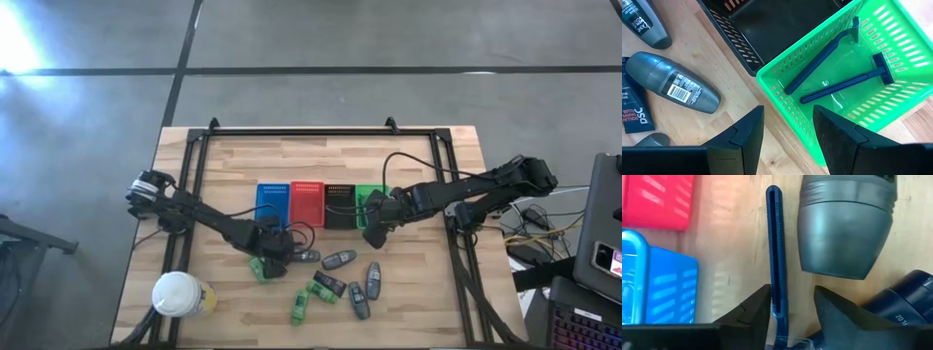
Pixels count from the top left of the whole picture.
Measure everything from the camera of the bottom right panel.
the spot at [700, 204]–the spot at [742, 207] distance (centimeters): 3.3
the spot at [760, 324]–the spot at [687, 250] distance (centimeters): 8.6
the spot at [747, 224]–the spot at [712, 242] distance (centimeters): 3.0
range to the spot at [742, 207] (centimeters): 11.5
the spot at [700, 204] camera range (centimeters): 11.8
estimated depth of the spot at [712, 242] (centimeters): 11.8
